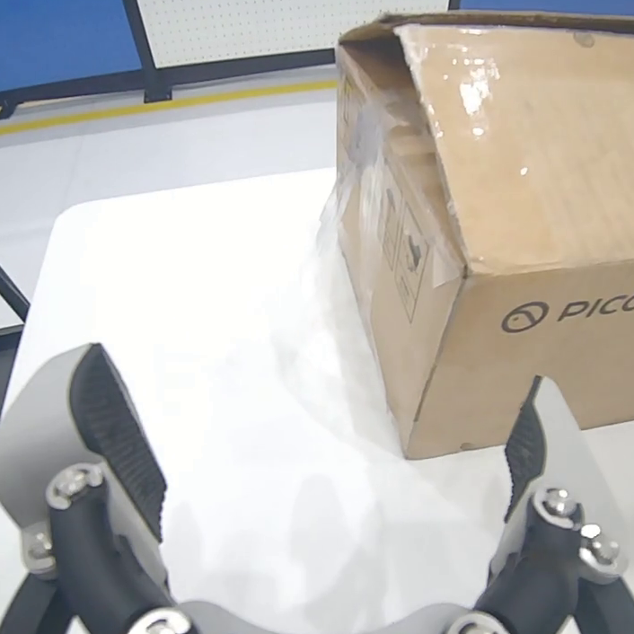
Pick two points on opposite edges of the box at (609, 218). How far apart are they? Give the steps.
Real size ≈ 22.1 cm
Opposite edges: (609, 32), (609, 424)
Size in the image = 424 − 32 = 392 px
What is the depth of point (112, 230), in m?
0.43
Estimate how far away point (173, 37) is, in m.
1.90
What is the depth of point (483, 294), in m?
0.16
